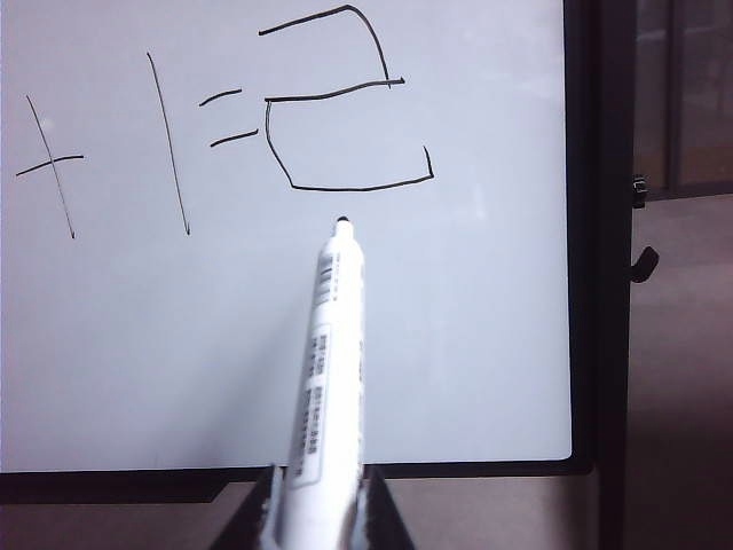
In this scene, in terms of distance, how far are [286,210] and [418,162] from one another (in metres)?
0.103

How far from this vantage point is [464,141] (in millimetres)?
347

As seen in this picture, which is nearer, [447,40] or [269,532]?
[269,532]

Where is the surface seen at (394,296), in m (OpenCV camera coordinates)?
(0.017, 0.018, 0.401)

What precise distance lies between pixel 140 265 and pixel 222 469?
0.701 ft

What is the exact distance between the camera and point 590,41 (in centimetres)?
30.6

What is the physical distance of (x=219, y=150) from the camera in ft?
1.220

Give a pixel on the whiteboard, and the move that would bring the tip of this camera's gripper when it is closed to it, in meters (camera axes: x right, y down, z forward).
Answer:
[458, 345], offset (0.077, 0.020, 0.315)

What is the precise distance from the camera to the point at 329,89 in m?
0.345

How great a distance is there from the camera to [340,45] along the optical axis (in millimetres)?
333

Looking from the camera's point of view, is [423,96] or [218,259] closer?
[423,96]

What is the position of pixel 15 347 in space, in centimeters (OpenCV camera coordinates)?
(-32.4, 6.7, 47.3)

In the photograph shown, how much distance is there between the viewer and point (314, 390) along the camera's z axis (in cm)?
11.3

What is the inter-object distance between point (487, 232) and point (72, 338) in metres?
0.366

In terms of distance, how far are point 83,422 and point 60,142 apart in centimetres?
26.8

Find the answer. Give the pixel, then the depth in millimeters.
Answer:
(339,93), 345 millimeters

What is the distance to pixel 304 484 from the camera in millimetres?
93

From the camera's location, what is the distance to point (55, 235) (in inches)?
16.48
